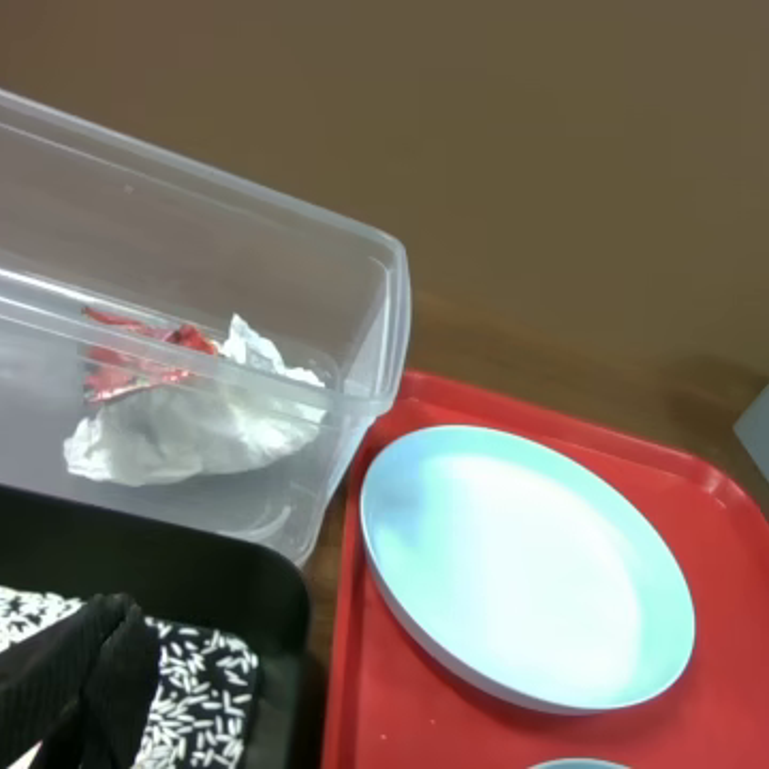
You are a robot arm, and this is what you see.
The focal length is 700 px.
[INFO] EE-frame vertical error the red serving tray at (740, 716): 22.5 cm down
[INFO] forward end effector travel left to the red serving tray at (740, 716): 16.5 cm
[INFO] TCP lateral offset to the red serving tray at (740, 716): 12.5 cm right
